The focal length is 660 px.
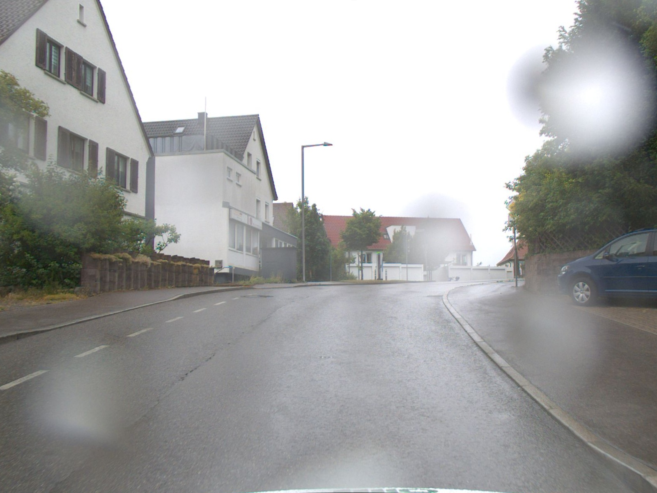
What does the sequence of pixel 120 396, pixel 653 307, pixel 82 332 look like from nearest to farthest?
pixel 120 396
pixel 82 332
pixel 653 307

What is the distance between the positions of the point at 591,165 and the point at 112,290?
12.9 metres

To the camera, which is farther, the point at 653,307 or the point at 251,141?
the point at 251,141

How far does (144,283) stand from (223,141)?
24807 millimetres

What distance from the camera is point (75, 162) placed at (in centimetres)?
2406

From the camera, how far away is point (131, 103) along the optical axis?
2752 cm

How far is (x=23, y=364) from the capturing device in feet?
26.5

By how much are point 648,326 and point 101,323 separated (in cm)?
938

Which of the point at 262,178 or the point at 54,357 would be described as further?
the point at 262,178

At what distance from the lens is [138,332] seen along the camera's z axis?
1111 cm

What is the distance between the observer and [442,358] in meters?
8.81

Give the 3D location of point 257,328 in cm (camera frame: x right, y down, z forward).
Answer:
(-124, 137, 1164)

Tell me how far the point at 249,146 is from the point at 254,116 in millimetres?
2550

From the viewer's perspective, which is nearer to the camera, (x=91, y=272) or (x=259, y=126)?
(x=91, y=272)

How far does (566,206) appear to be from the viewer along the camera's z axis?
694 inches

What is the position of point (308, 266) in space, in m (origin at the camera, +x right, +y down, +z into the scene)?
(-1.89, 1.87, 64.19)

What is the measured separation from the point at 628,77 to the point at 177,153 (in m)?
26.8

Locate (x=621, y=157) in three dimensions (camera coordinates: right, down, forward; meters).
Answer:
(6.82, -1.98, 15.21)

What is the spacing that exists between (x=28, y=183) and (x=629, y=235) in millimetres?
17369

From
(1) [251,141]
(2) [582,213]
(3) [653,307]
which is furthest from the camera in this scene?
(1) [251,141]

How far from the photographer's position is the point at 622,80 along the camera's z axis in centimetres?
1485

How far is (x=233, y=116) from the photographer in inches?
1848

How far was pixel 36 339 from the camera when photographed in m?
10.1
